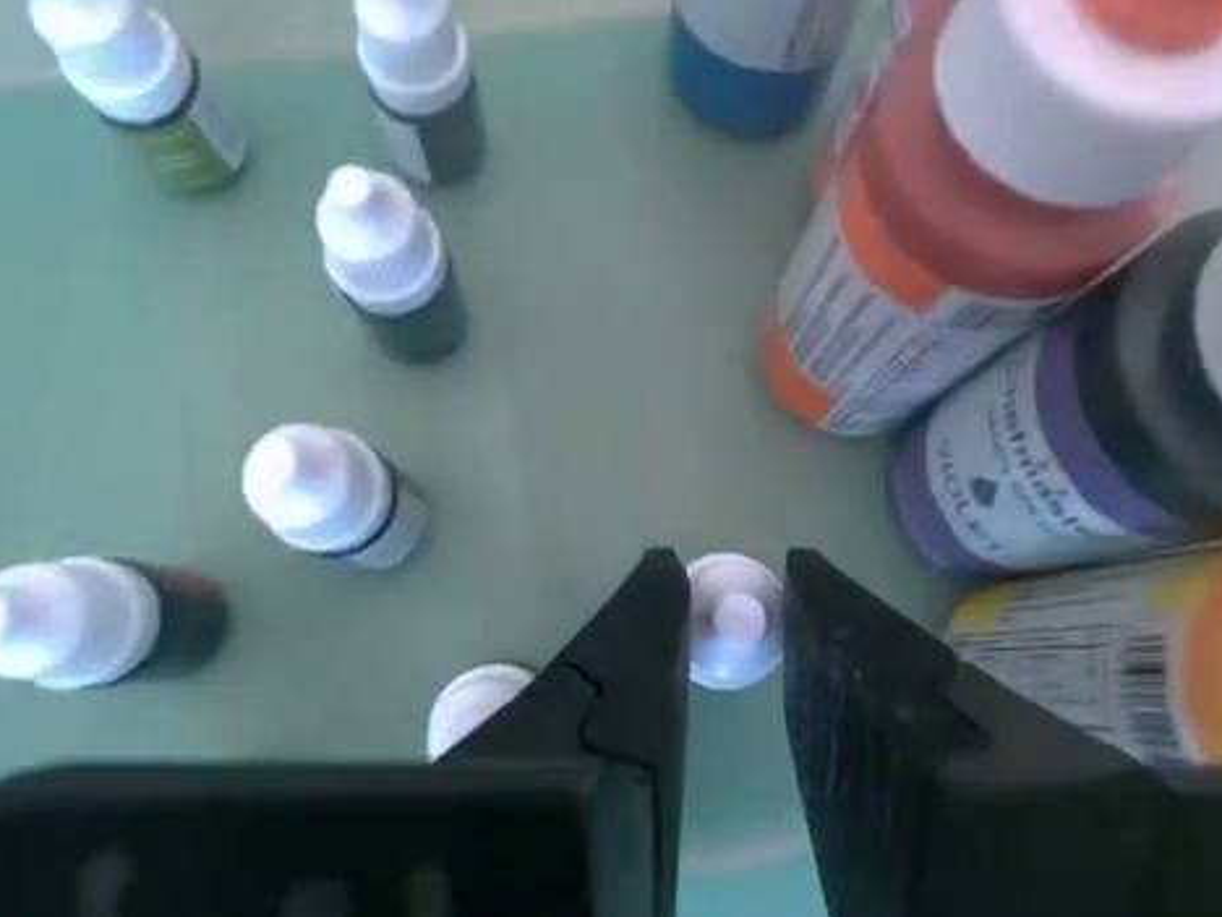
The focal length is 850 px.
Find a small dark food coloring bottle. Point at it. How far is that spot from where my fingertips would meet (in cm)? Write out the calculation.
Where the fingertips would meet: pixel (739, 605), depth ≈ 10.9 cm
Small dark food coloring bottle: pixel (413, 43), depth ≈ 13.1 cm
Ahead = object depth − fingertip depth = 13.1 − 10.9 = 2.2 cm
Right of the fingertips ≈ -4.9 cm
Down from the fingertips ≈ -8.4 cm
Straight-line distance = √(ahead² + right² + down²) = √(2.2² + (-4.9)² + (-8.4)²) = 10.0 cm
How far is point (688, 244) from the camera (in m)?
0.17
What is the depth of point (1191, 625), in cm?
8.7
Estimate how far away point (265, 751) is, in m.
0.14
